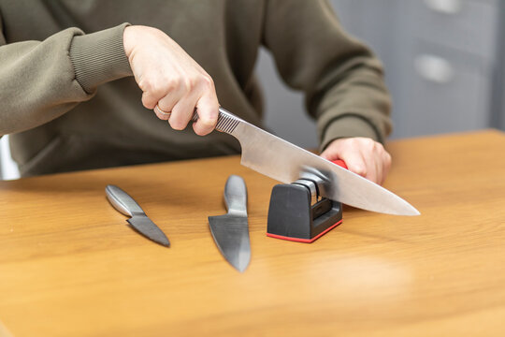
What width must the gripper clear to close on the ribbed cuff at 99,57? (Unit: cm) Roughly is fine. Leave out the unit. 8
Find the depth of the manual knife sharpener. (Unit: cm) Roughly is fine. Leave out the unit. 92
